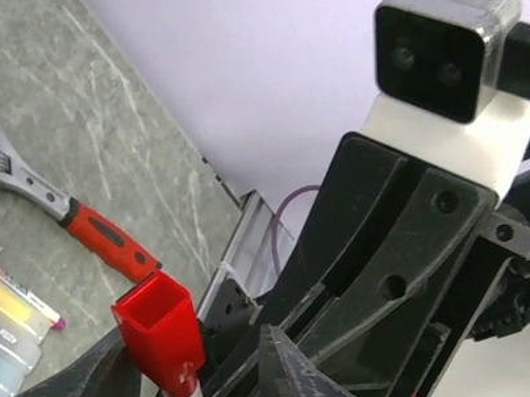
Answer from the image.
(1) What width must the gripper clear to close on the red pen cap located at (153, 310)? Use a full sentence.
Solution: The physical width of the red pen cap located at (153, 310) comes out to 1.6 cm.
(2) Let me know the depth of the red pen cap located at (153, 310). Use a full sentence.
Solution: From the lens, the red pen cap located at (153, 310) is about 11.5 cm away.
